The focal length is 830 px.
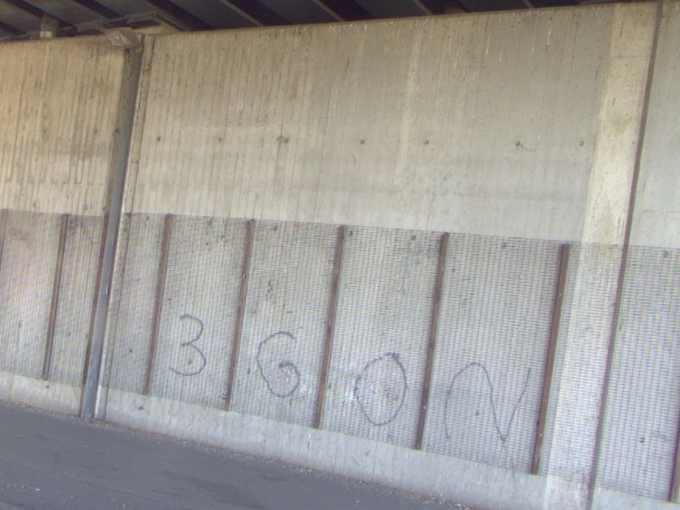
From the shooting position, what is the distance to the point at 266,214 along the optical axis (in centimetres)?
895

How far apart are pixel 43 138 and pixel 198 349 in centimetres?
353

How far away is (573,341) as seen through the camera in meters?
7.67

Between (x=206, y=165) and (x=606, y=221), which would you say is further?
(x=206, y=165)

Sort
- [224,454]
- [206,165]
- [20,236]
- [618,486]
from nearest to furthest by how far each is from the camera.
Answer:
1. [618,486]
2. [224,454]
3. [206,165]
4. [20,236]

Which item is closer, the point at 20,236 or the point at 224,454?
the point at 224,454

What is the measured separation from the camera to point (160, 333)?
364 inches

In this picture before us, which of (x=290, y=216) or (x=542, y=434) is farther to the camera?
(x=290, y=216)

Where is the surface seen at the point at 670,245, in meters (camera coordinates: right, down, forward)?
(2.70, -0.05, 7.50)

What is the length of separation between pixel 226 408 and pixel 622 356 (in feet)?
12.7

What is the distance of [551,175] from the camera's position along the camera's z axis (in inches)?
313

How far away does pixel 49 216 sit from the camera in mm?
10047

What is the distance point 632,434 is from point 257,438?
3547mm

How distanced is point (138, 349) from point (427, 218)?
3577 mm

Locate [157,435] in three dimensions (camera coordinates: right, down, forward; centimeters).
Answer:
(-205, 195, 902)

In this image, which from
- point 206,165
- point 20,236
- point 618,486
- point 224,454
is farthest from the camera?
point 20,236

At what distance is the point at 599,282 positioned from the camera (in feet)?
25.3

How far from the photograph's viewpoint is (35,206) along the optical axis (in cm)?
1019

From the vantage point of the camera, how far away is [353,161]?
8685 millimetres

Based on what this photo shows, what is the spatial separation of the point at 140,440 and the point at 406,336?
9.98ft

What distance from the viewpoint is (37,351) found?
987 cm

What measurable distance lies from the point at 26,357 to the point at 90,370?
1162 mm

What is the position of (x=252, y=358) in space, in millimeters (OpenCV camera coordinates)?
(-938, 1059, 8786)
